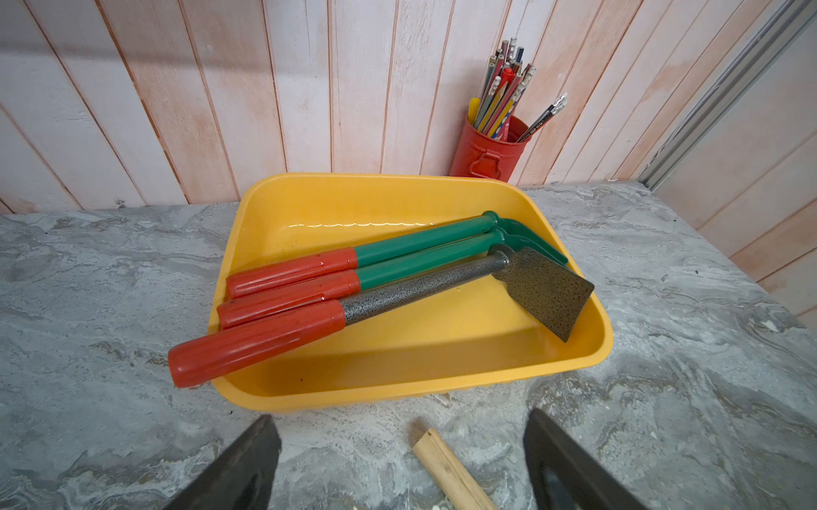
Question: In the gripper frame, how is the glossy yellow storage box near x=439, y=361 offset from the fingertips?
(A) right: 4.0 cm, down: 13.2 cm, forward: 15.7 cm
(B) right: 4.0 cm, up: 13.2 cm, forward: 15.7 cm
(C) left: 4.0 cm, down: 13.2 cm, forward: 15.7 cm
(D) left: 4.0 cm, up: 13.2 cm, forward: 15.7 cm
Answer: (A)

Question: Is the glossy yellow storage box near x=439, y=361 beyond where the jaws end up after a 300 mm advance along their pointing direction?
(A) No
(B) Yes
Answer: (A)

